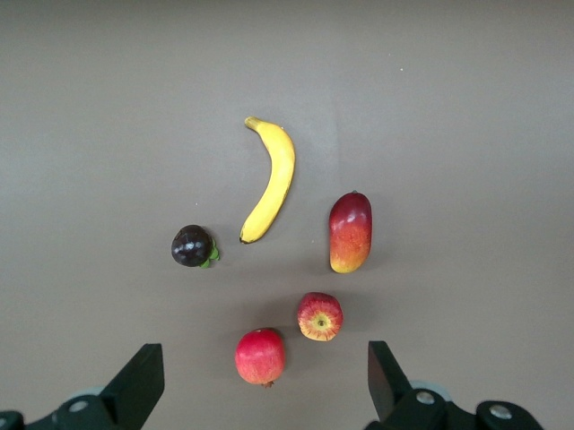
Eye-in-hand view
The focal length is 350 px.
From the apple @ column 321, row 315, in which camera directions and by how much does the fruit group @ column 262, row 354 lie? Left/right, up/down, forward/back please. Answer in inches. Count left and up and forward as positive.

[3.4, -2.3, 0.2]

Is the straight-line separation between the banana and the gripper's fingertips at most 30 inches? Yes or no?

yes

